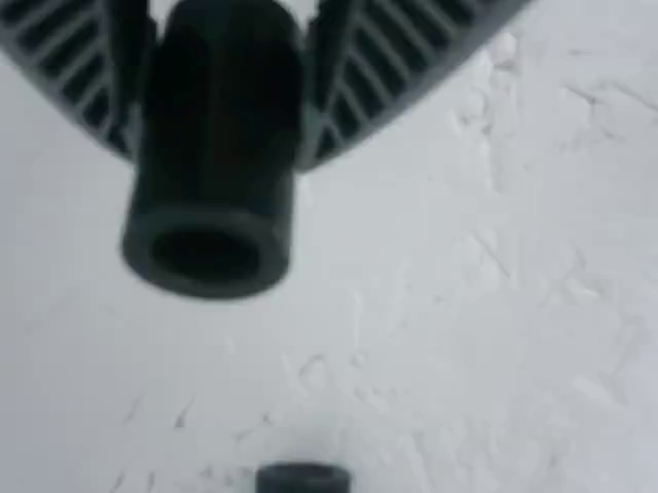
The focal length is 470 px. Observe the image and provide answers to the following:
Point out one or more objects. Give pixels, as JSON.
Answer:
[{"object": "black sleeve", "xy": [211, 231]}]

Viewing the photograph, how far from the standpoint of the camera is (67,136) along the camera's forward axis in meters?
0.200

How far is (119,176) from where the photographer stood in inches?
7.93
